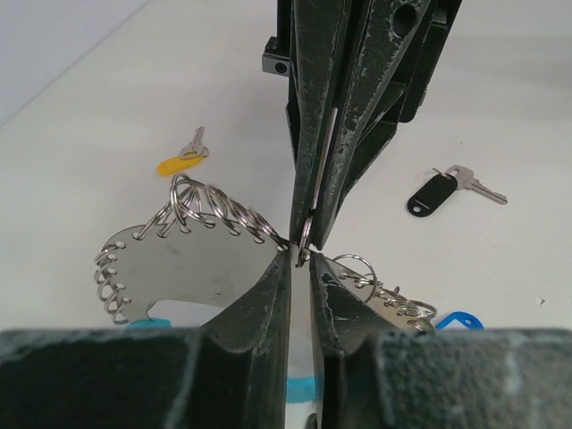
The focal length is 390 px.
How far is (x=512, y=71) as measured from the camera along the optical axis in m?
0.379

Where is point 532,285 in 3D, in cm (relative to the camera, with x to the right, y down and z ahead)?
(16.2, 4.7, 24.3)

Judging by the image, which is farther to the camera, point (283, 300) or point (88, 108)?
point (88, 108)

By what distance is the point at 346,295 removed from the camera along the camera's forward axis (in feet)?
0.327

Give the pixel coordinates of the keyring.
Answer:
(182, 259)

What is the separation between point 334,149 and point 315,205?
2.1 cm

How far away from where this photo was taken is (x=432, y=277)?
0.858ft

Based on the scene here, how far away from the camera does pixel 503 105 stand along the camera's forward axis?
35.2 centimetres

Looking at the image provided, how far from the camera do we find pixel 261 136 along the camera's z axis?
15.53 inches

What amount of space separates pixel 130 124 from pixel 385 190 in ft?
1.007

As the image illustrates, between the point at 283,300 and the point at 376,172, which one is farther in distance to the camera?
the point at 376,172

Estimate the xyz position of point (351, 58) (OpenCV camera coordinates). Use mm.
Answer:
(22, -52, 127)

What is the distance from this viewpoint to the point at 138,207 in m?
0.366

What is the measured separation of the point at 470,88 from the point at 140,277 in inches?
14.04

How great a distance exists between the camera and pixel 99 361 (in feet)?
0.109

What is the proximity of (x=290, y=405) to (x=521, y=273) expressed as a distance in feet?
0.572

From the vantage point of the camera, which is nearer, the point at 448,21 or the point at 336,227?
the point at 448,21

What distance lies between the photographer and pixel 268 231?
0.151m
